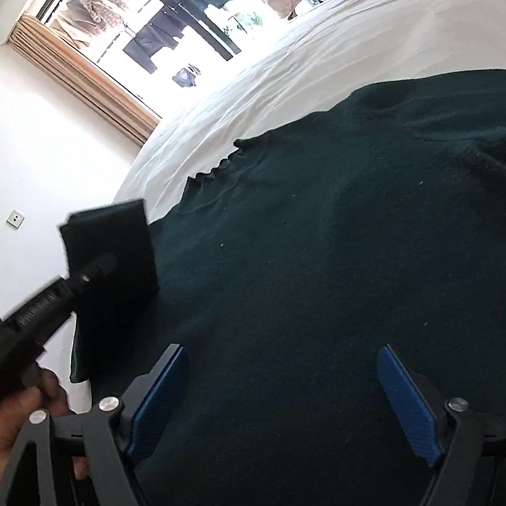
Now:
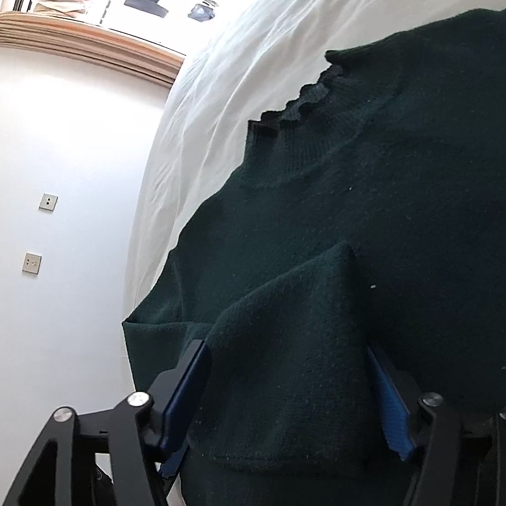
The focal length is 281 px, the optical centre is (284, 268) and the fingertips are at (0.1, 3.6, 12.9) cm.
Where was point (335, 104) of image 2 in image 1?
[231, 169]
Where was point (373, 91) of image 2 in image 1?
[249, 161]
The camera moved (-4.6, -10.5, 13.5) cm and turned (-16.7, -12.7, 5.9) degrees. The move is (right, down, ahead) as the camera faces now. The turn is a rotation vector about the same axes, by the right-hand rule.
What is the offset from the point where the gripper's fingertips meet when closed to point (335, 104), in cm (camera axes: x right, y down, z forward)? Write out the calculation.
In image 1: (231, 169)
Lens distortion: too large to triangulate
Estimated depth ≈ 14.9 cm
Right of the camera ≈ 3.1 cm
Down from the camera ≈ -10.0 cm
From the fingertips = (right, down, depth) − fingertips = (3.1, -10.0, 14.9) − (0.1, 3.6, 12.9) = (3.0, -13.6, 2.0) cm
Between the fingers? no
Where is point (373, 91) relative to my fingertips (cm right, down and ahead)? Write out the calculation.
In image 1: (249, 161)
Lens distortion: too large to triangulate
Estimated depth ≈ 13.1 cm
Right of the camera ≈ 5.1 cm
Down from the camera ≈ -10.1 cm
From the fingertips = (right, down, depth) − fingertips = (5.1, -10.1, 13.1) − (0.1, 3.6, 12.9) = (5.0, -13.7, 0.2) cm
Between the fingers? no
